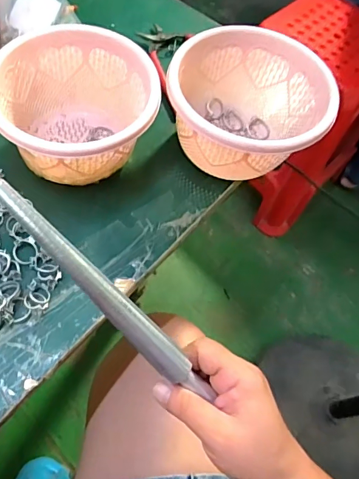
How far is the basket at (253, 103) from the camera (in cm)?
41.1
